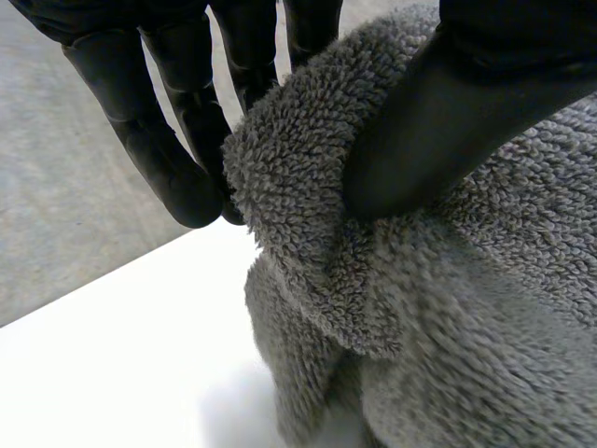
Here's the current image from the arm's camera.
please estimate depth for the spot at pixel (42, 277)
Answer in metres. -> ~0.527 m.
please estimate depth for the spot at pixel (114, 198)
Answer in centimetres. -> ~55.5 cm.
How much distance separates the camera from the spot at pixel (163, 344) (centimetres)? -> ~36.0 cm.
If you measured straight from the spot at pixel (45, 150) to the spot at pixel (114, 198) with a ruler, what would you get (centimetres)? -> ~10.7 cm.
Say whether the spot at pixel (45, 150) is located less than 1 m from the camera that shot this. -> Yes.
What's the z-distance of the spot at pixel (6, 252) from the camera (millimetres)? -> ~499 mm.
